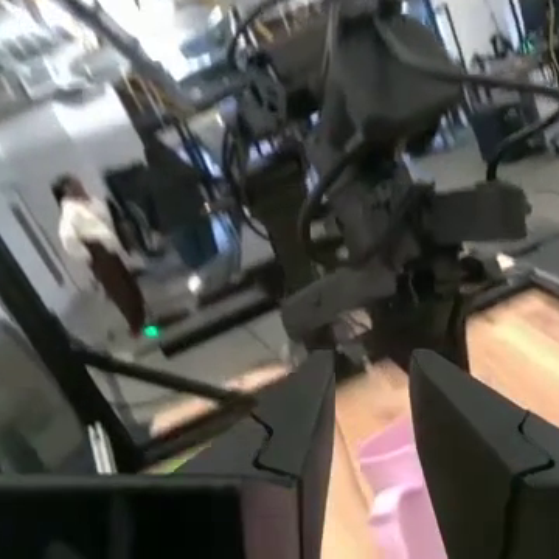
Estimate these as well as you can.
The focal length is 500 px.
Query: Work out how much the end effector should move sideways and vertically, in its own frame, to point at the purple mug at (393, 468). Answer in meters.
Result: 0.019 meters to the right / 0.112 meters down
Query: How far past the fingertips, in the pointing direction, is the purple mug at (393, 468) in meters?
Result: 0.099 meters
